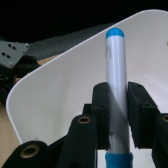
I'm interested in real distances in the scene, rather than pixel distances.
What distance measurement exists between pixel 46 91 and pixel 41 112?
3.2 centimetres

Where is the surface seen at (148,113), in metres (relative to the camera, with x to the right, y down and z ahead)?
(0.030, 0.014, 0.068)

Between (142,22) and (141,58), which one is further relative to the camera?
(141,58)

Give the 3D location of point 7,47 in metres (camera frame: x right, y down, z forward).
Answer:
(-0.119, -0.058, 0.257)

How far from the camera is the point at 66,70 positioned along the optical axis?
0.213 metres

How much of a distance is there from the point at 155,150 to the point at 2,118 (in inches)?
13.15

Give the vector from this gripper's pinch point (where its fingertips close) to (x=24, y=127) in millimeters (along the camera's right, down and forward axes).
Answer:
(-89, 42, 70)

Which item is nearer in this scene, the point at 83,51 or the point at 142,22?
the point at 83,51

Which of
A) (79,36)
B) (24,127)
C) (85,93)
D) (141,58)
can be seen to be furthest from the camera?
(79,36)

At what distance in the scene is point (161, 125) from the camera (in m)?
0.059

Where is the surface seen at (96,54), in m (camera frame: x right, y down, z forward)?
(0.019, -0.045, 0.231)

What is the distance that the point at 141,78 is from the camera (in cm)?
31.9

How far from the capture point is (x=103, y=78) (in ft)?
0.909

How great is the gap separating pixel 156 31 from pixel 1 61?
0.839 feet

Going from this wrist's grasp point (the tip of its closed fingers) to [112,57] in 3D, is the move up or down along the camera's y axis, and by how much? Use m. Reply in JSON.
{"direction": "up", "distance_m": 0.025}

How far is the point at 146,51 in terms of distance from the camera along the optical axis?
28.0 cm

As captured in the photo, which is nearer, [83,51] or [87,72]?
[83,51]

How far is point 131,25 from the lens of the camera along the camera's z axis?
0.237m

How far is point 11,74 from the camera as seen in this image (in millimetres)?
301

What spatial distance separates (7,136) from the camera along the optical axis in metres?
0.307

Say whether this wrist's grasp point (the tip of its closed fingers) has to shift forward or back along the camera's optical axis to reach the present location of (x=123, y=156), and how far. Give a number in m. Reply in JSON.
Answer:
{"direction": "back", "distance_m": 0.027}

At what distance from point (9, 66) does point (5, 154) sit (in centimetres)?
15.5

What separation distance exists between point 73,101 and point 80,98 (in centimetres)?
1.6

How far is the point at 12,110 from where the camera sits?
0.553 feet

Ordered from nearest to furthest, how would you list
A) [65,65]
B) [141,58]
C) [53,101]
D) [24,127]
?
[24,127]
[65,65]
[53,101]
[141,58]

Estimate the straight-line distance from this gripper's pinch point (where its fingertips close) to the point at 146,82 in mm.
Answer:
232

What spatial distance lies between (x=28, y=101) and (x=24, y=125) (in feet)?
0.095
